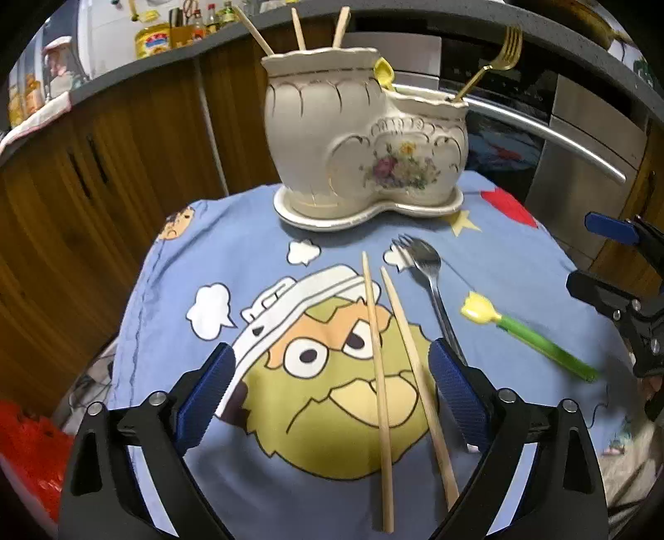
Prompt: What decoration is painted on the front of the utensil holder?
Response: It has a colourful bunch of flowers painted on it.

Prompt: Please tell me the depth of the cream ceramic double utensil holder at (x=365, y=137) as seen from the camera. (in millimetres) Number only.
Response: 152

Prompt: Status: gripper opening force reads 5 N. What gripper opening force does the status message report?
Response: The status message reports a gripper opening force of 5 N.

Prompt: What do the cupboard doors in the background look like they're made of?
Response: They look like they're made of brown wood or a wood-look panel.

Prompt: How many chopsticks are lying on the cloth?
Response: Two chopsticks

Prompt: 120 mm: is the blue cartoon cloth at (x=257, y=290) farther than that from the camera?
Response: yes

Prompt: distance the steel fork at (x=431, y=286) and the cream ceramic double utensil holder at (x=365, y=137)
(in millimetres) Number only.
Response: 111

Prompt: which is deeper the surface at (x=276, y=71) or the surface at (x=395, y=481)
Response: surface at (x=276, y=71)

